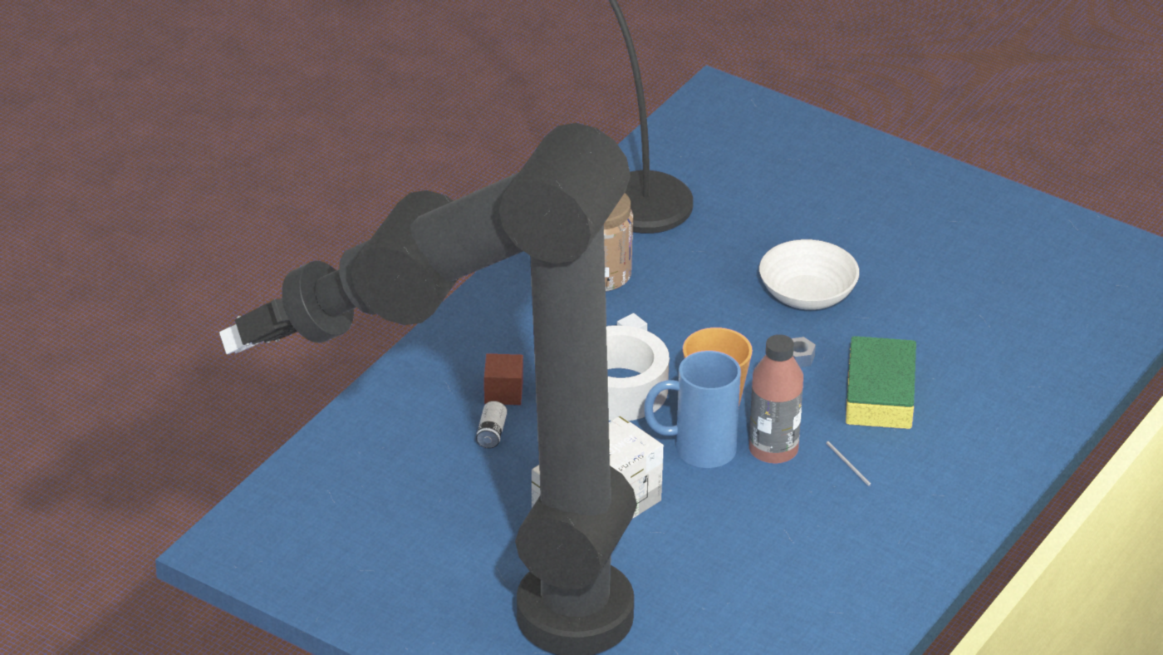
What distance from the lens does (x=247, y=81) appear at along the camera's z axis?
581.0 cm

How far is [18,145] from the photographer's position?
223.01 inches

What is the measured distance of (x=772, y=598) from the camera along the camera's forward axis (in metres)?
3.674

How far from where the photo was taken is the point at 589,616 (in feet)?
11.805

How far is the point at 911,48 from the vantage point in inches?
232.68

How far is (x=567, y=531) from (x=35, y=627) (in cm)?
150.1

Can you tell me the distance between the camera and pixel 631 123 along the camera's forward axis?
225.68 inches

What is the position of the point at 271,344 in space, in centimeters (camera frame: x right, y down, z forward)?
(-46.5, 2.6, 527.8)

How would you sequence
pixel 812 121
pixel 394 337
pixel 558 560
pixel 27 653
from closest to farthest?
pixel 558 560
pixel 812 121
pixel 27 653
pixel 394 337

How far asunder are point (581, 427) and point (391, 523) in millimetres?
390

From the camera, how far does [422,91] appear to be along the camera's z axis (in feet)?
19.009

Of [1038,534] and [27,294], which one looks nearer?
[1038,534]

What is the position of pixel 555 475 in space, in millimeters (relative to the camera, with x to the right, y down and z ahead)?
(-26, 146, 3486)

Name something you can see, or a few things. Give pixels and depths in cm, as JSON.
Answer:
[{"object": "nut", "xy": [803, 352], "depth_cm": 398.6}, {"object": "bottle", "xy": [776, 403], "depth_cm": 378.7}]

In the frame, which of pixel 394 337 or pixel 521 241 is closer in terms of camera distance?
pixel 521 241

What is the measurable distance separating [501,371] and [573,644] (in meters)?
0.419

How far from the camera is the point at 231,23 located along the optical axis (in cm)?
594.2

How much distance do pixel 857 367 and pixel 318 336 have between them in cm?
69.4
